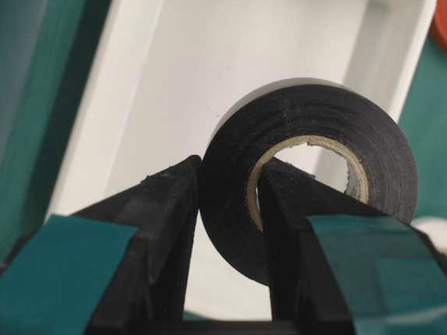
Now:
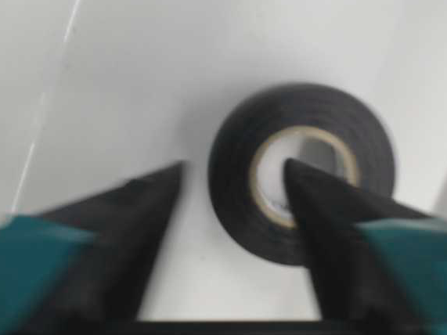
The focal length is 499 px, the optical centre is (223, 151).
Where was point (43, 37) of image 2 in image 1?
[129, 76]
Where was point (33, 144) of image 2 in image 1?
[122, 126]
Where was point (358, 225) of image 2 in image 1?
on the gripper
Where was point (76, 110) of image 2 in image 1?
[143, 110]
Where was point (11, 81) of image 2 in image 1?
[116, 95]
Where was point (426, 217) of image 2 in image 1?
on the gripper
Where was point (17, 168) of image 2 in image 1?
[115, 138]
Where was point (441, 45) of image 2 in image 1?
[313, 72]
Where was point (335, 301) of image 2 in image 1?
on the gripper
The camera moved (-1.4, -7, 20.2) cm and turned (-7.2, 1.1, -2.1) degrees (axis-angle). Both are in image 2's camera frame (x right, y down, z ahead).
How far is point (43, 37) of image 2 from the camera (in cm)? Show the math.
In image 1: (129, 76)
Lens distortion: small
Without the rotation = (129, 76) rotated by (7.2, -1.1, 2.1) degrees = (120, 6)
Shift in x = 120 - 43 = 77 px
Pixels from centre = 120 - 223 = -103 px
Depth = (focal length * move right - pixels from centre * move ahead) / shift = (499 * (-1.4) - (-103) * 20.2) / 77 = (-698.6 - (-2080.6)) / 77 = 1382 / 77 = 17.9 cm
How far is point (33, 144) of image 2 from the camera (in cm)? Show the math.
In image 1: (122, 126)
Lens distortion: small
Without the rotation = (122, 126) rotated by (7.2, -1.1, 2.1) degrees = (113, 58)
Shift in y = 58 - 144 = -86 px
Pixels from centre = 58 - 151 = -93 px
Depth = (focal length * move down - pixels from centre * move ahead) / shift = (499 * (-7) - (-93) * 20.2) / (-86) = (-3493 - (-1878.6)) / (-86) = -1614.4 / (-86) = 18.8 cm
